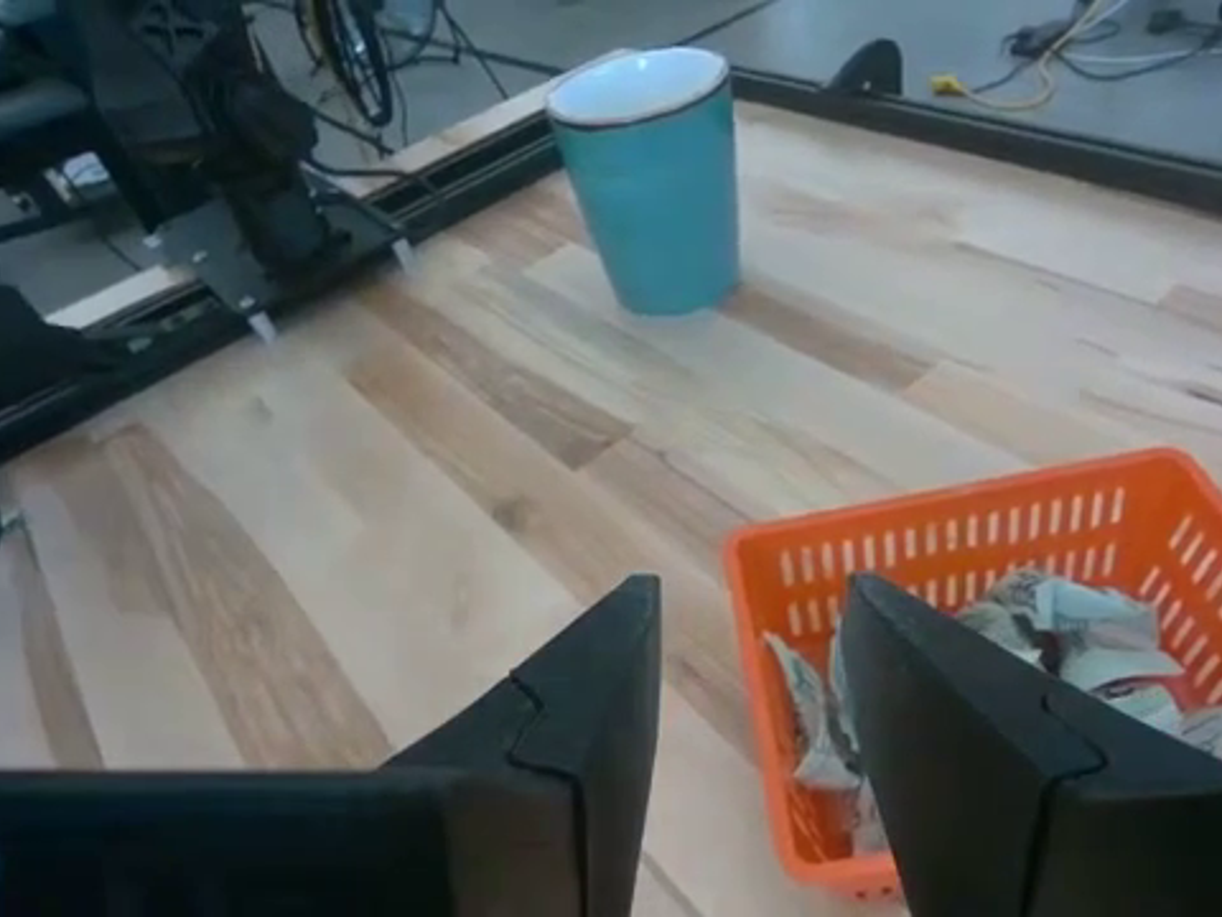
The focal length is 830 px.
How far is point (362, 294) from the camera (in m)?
0.56
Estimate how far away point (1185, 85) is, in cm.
249.5
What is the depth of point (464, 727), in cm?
6.6
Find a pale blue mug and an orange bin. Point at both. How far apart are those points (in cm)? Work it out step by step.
Pale blue mug: at (640, 113), depth ≈ 39.3 cm
Orange bin: at (1121, 520), depth ≈ 27.9 cm
Offset across the image ≈ 25.0 cm
Depth offset = 39.3 − 27.9 = 11.4 cm
Distance = √(offset across the image² + depth offset²) = √(25.0² + 11.4²) = 27.5 cm
